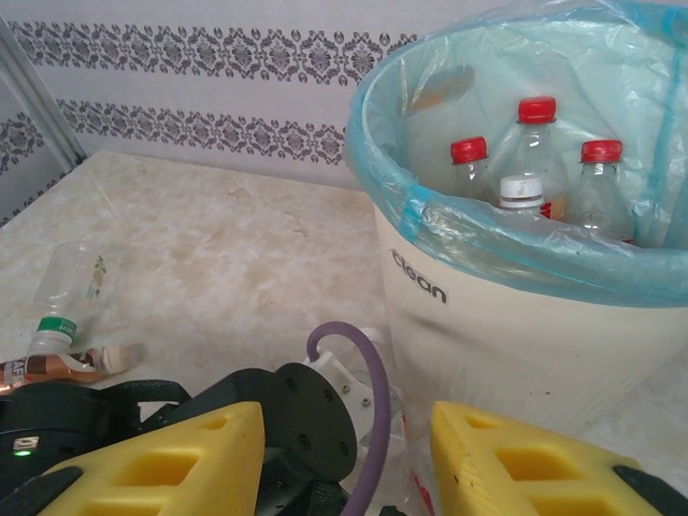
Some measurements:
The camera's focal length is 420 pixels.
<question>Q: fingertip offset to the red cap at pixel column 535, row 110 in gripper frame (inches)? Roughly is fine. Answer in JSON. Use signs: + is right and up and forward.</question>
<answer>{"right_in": 6, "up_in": 1, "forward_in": 12}</answer>
